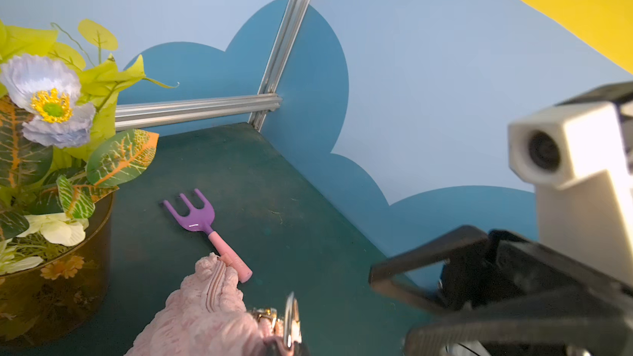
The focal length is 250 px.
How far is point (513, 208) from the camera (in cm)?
51.4
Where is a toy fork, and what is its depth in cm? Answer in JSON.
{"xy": [198, 220], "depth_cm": 45.4}
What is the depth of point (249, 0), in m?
0.522
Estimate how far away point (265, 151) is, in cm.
69.4
